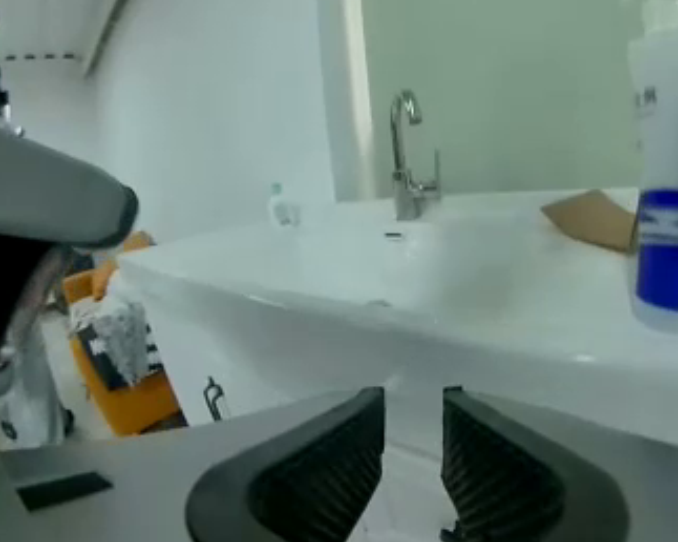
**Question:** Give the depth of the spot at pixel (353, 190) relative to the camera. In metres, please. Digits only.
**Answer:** 0.927

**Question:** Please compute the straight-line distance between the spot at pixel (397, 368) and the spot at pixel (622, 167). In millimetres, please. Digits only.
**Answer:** 748

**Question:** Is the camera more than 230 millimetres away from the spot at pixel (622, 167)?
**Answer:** yes

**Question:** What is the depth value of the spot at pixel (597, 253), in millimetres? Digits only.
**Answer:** 283

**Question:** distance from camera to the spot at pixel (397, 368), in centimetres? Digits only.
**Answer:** 18.0

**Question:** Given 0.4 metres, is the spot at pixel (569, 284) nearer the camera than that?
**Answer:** yes

